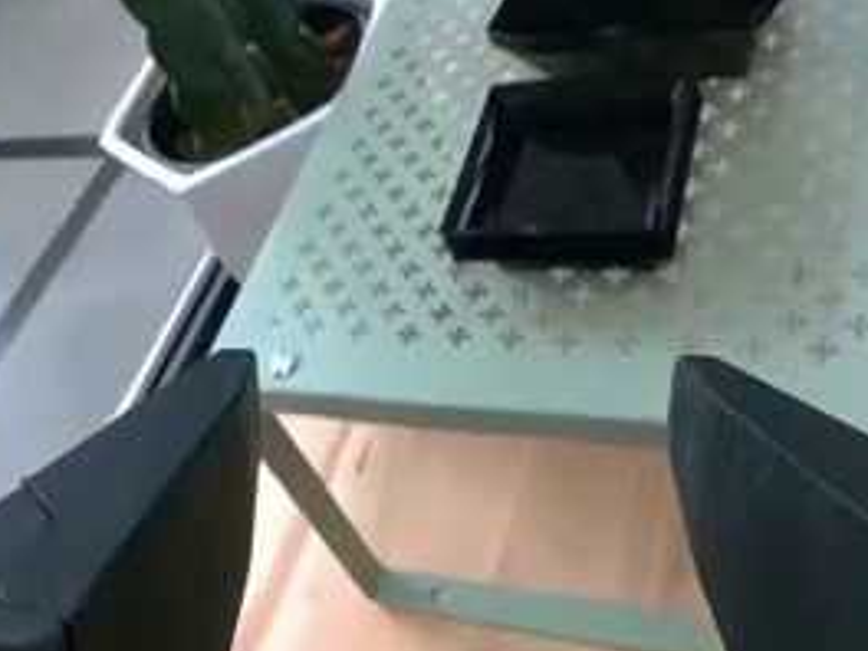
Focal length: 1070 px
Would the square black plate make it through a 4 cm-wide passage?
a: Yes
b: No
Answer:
b
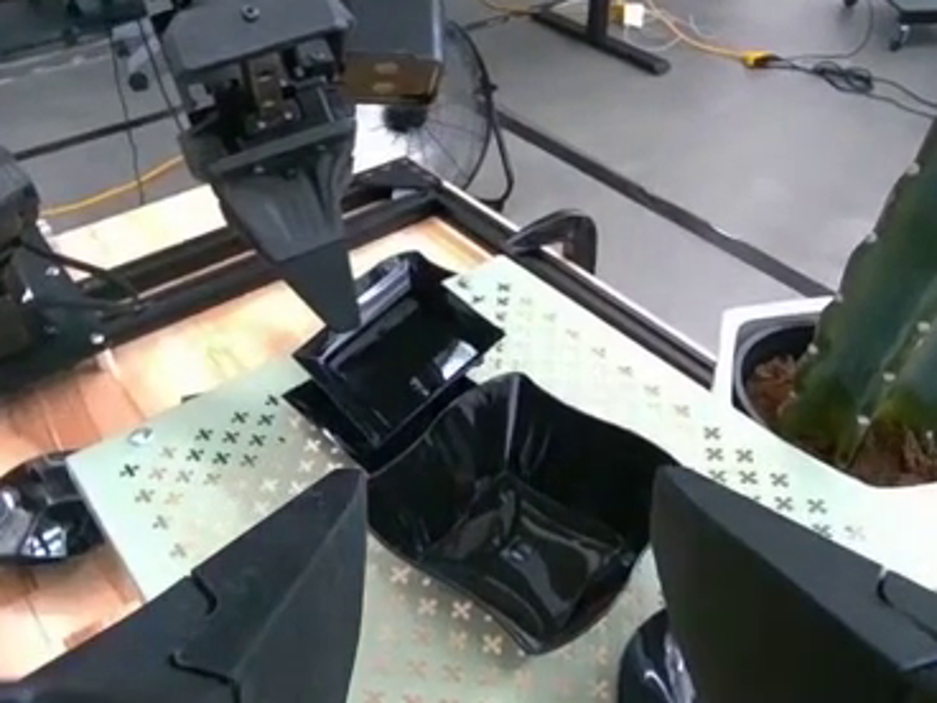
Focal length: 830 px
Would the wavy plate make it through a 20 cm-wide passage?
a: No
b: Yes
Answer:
b
